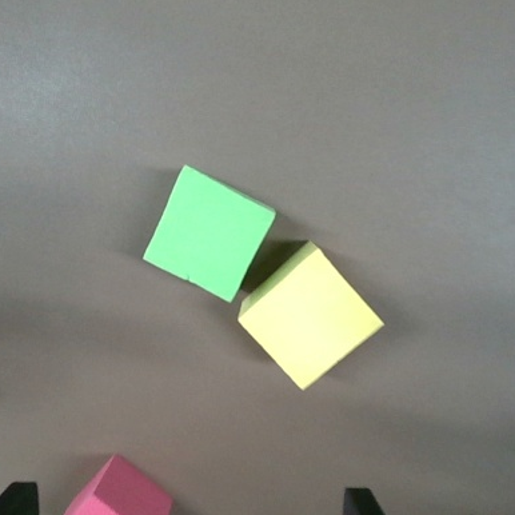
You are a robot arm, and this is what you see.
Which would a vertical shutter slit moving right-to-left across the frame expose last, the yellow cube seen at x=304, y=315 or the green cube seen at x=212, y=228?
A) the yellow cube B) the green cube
B) the green cube
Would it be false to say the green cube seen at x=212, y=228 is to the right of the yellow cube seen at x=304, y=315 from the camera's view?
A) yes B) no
A) yes
